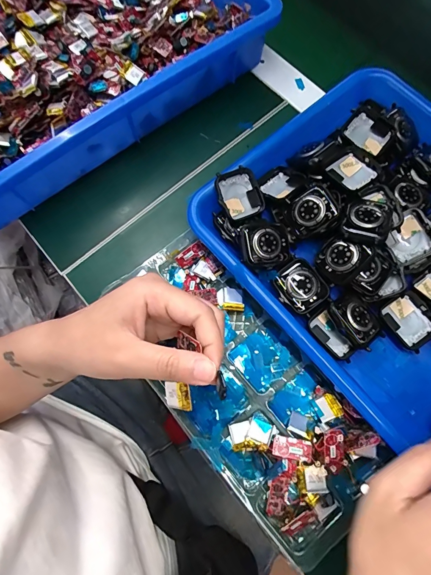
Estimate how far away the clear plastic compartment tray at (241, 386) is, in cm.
27.1
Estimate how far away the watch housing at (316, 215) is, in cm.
27.7
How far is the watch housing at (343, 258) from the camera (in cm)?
26.7
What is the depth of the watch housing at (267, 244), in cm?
27.7
